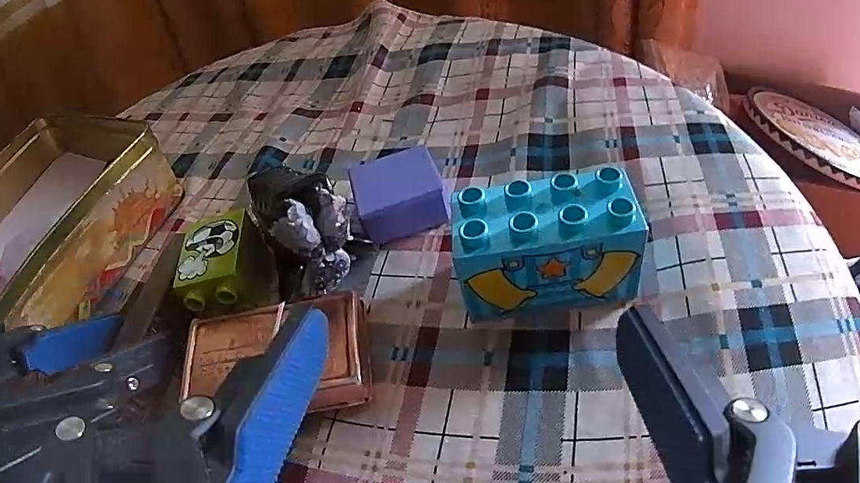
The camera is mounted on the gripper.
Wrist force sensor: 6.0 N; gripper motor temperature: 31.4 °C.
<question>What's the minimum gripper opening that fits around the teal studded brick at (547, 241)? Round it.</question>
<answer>6 cm.</answer>
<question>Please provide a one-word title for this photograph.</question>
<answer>Tabletop</answer>
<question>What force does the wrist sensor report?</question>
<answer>The wrist sensor reports a force of 6.0 N.</answer>
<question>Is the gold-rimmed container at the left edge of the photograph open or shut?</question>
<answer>It is open.</answer>
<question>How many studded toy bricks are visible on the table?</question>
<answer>Two bricks.</answer>
